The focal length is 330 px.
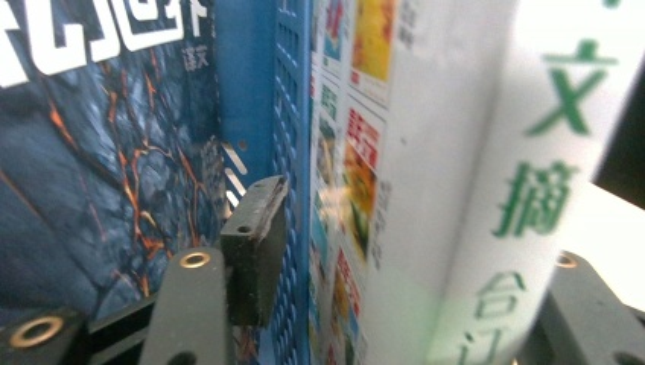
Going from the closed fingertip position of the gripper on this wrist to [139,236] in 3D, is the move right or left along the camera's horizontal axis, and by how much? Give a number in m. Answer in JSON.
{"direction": "left", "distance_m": 0.066}

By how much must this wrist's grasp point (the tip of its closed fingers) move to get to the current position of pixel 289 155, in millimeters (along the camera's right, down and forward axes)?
(-26, -20, 48)

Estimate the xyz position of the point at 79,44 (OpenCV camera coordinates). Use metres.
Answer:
(-0.061, -0.035, 0.083)

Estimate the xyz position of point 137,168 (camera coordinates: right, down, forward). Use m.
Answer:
(-0.060, -0.005, 0.106)

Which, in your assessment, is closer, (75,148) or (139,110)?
(75,148)

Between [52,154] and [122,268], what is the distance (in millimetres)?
35

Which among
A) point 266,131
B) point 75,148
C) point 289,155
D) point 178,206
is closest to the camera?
point 75,148

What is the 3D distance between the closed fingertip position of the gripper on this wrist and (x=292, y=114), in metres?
0.057

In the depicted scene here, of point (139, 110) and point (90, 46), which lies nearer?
point (90, 46)

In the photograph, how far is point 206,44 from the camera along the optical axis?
0.179 m

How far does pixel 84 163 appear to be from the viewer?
0.259 ft

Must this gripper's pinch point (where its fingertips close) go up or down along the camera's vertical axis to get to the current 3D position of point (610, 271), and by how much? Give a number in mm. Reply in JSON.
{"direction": "down", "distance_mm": 95}

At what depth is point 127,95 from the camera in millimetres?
104

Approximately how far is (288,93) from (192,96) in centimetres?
5.0

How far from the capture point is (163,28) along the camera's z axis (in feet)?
0.446

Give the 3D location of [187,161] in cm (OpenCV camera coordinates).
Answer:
(-6.5, -1.0, 15.7)

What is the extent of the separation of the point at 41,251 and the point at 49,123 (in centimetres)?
2.7

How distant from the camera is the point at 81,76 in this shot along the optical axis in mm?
82

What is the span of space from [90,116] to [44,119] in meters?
0.016

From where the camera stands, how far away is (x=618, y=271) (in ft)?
1.236

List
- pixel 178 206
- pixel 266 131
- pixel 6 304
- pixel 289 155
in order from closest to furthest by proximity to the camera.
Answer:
1. pixel 6 304
2. pixel 178 206
3. pixel 289 155
4. pixel 266 131

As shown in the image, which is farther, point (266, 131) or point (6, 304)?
point (266, 131)

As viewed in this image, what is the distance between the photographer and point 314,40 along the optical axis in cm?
11.6

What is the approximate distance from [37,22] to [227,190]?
0.184 meters

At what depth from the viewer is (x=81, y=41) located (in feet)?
0.273

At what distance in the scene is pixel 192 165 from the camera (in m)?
0.164
